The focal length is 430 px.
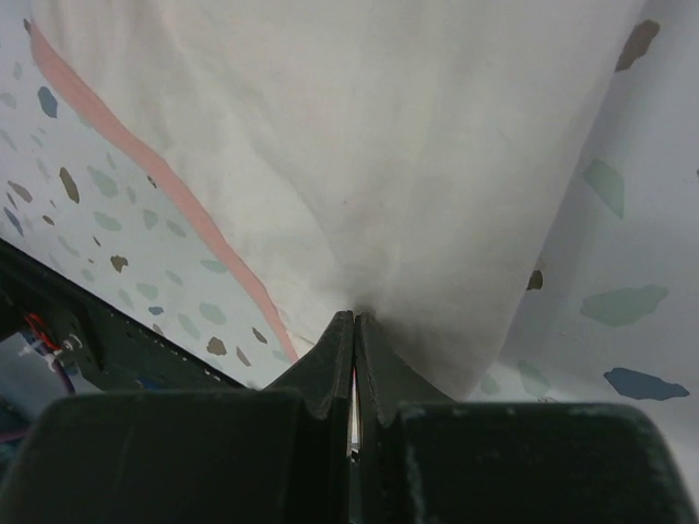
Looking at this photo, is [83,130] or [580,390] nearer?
[580,390]

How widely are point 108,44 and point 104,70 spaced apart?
11 millimetres

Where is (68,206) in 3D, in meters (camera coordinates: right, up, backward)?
(-0.161, 0.034, -0.236)

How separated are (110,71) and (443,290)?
0.472 ft

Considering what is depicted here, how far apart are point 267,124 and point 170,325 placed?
0.165 m

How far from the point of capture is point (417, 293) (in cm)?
13.3

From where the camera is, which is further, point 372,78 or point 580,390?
point 580,390

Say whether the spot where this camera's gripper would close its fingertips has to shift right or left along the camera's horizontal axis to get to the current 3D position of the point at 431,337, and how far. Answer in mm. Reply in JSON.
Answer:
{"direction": "right", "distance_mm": 25}

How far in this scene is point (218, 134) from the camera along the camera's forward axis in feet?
0.487

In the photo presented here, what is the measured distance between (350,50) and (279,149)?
0.132ft

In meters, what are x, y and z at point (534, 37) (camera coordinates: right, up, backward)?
(0.036, 0.047, -0.086)

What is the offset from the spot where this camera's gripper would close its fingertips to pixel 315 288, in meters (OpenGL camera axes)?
(-0.015, 0.010, -0.012)

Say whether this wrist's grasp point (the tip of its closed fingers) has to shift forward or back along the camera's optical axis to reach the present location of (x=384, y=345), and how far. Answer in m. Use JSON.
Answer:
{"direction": "back", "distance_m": 0.040}

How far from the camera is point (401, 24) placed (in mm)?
99

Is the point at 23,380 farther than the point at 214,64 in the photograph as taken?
Yes

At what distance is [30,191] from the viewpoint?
24.9cm

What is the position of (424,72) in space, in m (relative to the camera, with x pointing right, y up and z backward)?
(0.016, 0.047, -0.102)

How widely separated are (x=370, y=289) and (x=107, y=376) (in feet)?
0.973

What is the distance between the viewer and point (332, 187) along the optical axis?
13.2 centimetres

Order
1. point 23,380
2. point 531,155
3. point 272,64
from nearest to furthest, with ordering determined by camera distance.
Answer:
point 531,155, point 272,64, point 23,380

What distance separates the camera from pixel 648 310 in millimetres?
110

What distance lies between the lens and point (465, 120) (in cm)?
10.2

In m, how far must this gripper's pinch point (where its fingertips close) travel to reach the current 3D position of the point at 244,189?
0.061

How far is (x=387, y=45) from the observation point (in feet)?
0.339

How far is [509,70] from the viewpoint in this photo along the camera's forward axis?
3.59 inches

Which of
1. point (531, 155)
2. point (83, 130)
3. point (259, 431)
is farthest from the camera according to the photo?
point (83, 130)

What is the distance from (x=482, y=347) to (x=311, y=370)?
65 mm
